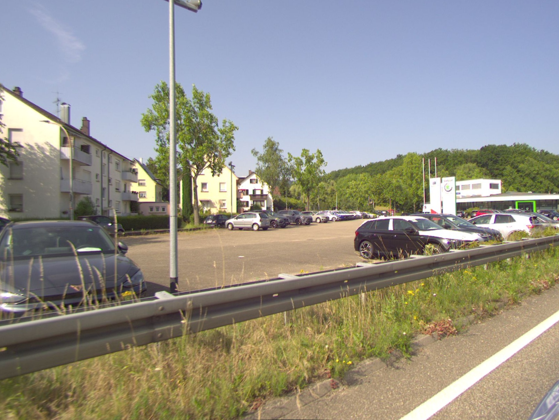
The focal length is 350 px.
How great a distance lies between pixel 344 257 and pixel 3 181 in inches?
1245

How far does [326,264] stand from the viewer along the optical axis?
424 inches

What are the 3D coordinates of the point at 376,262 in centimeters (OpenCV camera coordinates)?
(322, 166, 1137)

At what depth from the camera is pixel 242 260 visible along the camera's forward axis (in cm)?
1141

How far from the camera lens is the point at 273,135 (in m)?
43.4

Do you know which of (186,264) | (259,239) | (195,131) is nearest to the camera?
(186,264)

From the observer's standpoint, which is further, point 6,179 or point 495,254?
point 6,179

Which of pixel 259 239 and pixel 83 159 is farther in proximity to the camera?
pixel 83 159

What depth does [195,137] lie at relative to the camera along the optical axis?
29851 millimetres

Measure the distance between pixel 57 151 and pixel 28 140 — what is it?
2458mm

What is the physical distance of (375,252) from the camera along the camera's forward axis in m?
12.3

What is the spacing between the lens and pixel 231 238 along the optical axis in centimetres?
2012

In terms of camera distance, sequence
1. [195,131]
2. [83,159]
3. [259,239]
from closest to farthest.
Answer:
[259,239]
[195,131]
[83,159]

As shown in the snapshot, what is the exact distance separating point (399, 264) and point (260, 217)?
702 inches

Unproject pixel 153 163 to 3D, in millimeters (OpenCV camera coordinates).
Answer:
(-9920, -3497, 27797)

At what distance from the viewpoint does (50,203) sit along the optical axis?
30821 mm

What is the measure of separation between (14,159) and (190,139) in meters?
15.2

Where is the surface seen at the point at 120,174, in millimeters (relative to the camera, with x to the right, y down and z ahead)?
(-21699, -4636, 48174)

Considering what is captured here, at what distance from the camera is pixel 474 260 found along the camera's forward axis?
5.79 metres

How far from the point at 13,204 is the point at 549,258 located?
3717cm

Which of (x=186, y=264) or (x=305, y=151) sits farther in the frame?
(x=305, y=151)

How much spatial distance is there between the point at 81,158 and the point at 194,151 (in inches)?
508

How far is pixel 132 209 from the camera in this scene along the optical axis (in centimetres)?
5248
